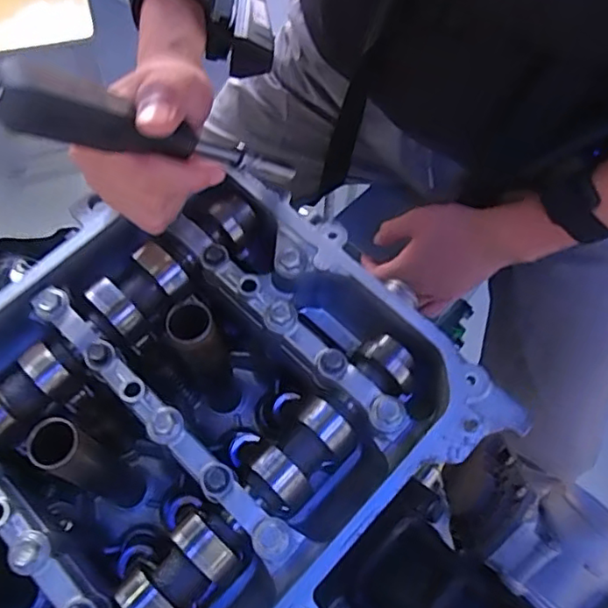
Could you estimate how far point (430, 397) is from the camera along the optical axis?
33.4 centimetres

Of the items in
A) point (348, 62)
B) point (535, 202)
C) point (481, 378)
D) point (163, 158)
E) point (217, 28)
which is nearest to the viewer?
point (163, 158)

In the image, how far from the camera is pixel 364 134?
563 millimetres

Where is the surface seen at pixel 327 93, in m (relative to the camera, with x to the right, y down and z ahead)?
(0.022, -0.198, 0.545)

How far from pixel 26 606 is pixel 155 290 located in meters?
0.207

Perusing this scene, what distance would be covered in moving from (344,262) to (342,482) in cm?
12.8

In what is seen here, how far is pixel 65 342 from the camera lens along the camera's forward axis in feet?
1.092

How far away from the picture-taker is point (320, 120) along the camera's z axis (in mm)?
572

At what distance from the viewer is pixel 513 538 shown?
0.374 metres

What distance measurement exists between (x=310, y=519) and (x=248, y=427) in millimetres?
91

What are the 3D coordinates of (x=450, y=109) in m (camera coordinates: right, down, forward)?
(0.117, -0.155, 0.466)

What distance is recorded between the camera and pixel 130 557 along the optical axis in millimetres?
323

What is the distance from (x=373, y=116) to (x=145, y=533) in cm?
40.0

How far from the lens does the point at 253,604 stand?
0.994ft

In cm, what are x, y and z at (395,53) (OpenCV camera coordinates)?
(7.2, -19.8, 45.8)

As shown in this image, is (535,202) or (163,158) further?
(535,202)

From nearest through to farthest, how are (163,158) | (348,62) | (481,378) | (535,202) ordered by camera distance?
(163,158) → (481,378) → (535,202) → (348,62)

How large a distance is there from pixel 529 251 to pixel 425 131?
131 mm

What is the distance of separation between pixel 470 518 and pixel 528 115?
0.295 metres

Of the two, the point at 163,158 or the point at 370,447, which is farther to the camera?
the point at 370,447

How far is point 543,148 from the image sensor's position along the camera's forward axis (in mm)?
448

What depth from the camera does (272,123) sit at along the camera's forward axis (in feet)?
1.946

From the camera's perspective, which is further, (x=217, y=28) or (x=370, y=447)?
(x=217, y=28)
